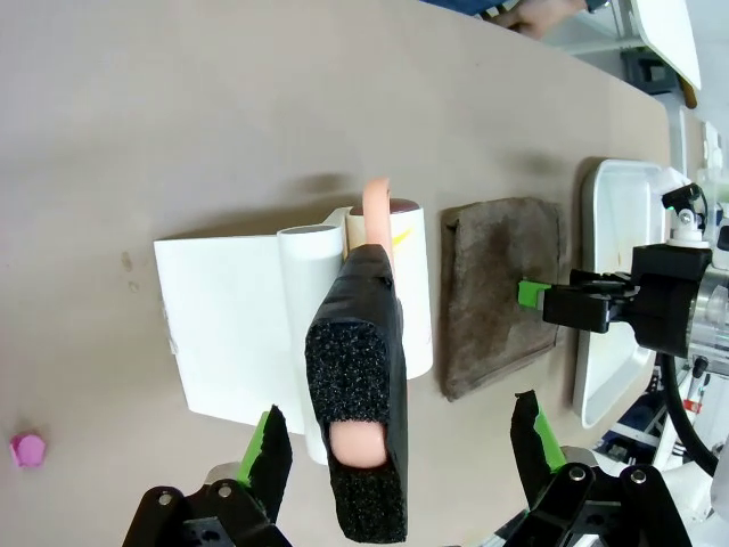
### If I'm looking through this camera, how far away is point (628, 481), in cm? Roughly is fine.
8 cm.

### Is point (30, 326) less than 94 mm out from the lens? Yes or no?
No

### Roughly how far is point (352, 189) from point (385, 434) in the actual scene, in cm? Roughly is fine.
roughly 19 cm

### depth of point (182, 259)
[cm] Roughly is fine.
That's 20 cm.

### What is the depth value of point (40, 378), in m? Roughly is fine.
Roughly 0.18 m.

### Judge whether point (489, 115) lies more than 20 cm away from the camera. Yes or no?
Yes

